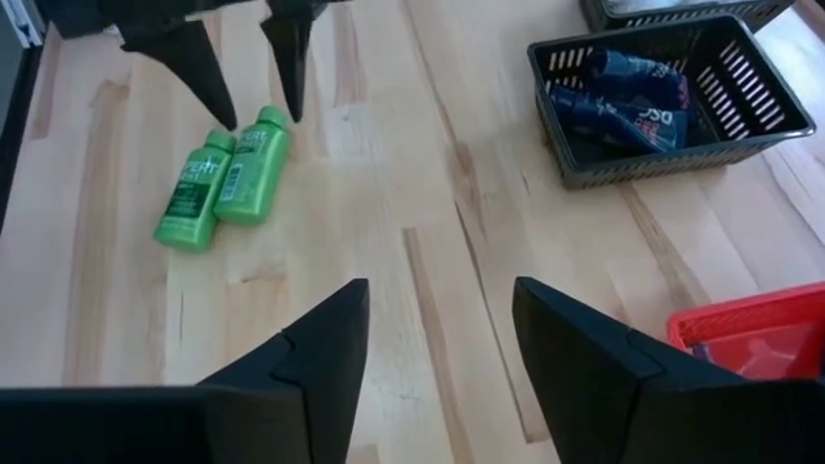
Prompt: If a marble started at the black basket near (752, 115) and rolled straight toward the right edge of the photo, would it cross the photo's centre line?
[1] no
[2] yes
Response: 1

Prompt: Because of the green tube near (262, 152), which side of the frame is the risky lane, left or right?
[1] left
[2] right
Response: 1

